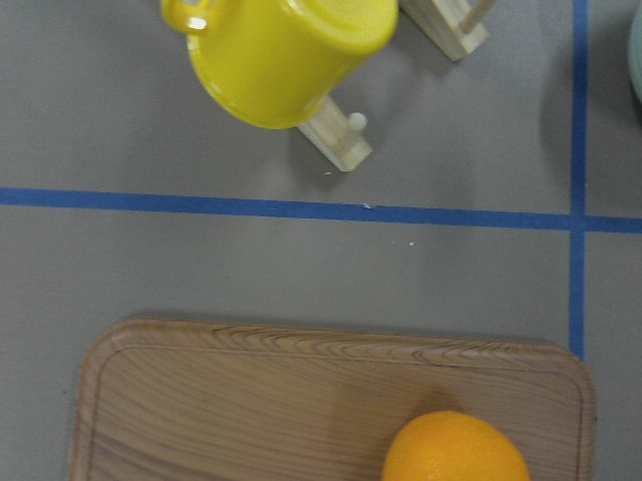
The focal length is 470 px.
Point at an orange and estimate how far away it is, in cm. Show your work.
Pixel: (442, 445)
Endpoints: (391, 445), (514, 445)
Size in pixels = 514 - 391 = 123 px
Physical size ≈ 6.2 cm
Depth = focal length · physical size / size in pixels = 470 · 6.2 / 123 = 23.7 cm
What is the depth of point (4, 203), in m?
0.272
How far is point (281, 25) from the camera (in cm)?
17.9
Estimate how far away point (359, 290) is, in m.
0.286
